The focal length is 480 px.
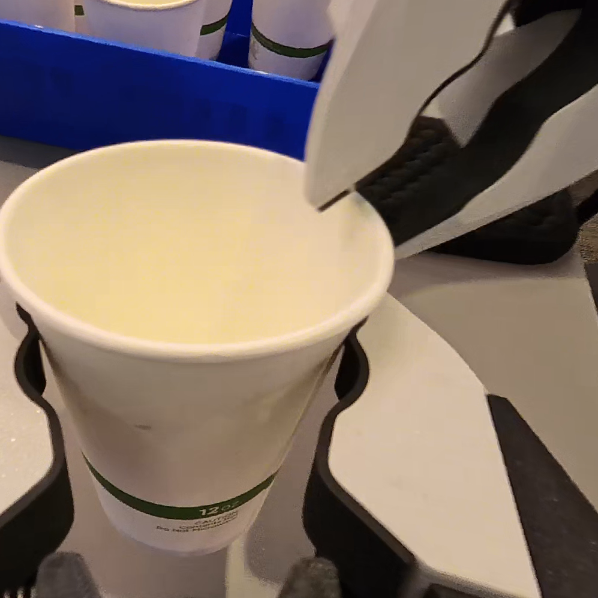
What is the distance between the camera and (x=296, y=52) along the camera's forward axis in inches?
15.60

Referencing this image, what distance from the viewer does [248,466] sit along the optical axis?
0.386ft

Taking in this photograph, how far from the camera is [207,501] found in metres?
0.12

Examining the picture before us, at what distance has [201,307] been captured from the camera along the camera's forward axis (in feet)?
0.49

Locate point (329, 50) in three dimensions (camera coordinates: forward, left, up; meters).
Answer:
(0.415, -0.018, 0.204)

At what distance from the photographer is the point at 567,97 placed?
4.57 inches

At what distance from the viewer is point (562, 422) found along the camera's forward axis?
0.33m

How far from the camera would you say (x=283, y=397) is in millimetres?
101

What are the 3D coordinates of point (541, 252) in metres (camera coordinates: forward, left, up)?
(0.390, -0.162, 0.033)

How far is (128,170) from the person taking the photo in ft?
0.42

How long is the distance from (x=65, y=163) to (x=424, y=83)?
0.09 m

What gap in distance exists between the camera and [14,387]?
0.252ft

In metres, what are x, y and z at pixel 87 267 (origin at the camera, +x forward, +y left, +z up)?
(0.124, 0.059, 0.009)

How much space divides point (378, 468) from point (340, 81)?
76 mm

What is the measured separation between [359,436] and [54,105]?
0.32 m
